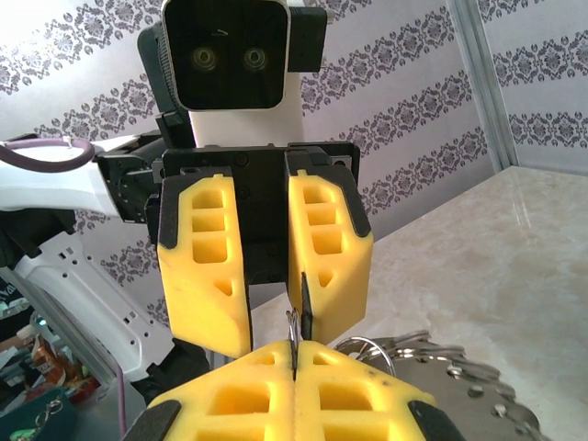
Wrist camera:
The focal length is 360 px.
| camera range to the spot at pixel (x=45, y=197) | 0.33 m |
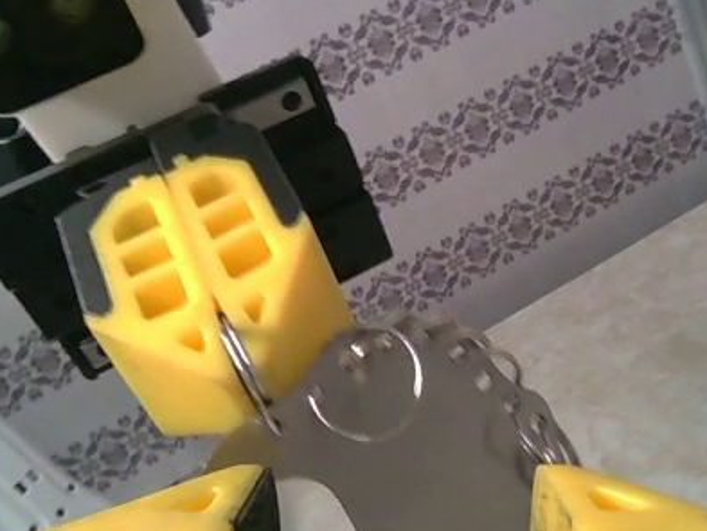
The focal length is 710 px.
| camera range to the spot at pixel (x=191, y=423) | 0.15 m |
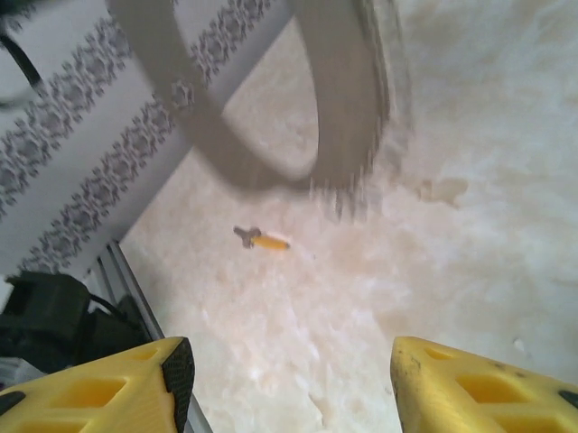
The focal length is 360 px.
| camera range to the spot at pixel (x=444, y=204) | 0.28 m |
